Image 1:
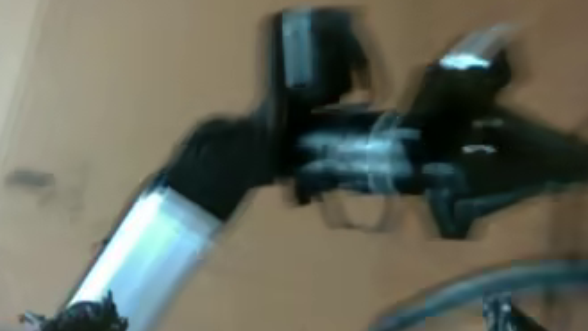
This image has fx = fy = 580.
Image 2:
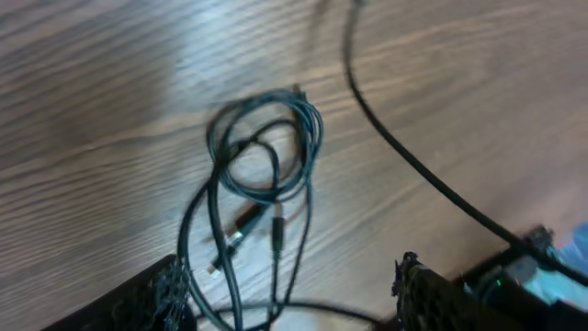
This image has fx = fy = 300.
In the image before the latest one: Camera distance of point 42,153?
About 1001 mm
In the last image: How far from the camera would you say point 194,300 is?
About 288 mm
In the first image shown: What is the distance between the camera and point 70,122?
About 1006 mm
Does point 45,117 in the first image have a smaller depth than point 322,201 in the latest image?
No
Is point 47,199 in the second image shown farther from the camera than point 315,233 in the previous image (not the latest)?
No
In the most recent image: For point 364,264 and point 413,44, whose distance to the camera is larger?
Point 364,264
